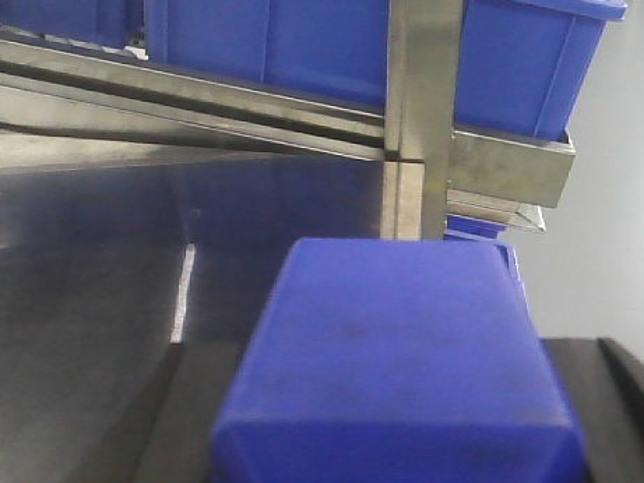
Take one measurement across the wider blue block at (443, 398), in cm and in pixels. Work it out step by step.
Physical size ~ 3.7 cm
Opposite edges: (228, 398), (565, 398)
Size in pixels = 565 - 228 = 337 px
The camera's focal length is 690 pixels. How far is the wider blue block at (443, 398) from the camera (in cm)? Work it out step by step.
Distance = focal length * physical size / size in pixels = 690 * 3.7 / 337 = 7.6 cm
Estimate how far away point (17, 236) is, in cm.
52.2
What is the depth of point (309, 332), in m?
0.091
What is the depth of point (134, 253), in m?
0.510
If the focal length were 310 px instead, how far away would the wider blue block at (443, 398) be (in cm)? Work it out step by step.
Distance = focal length * physical size / size in pixels = 310 * 3.7 / 337 = 3.4 cm
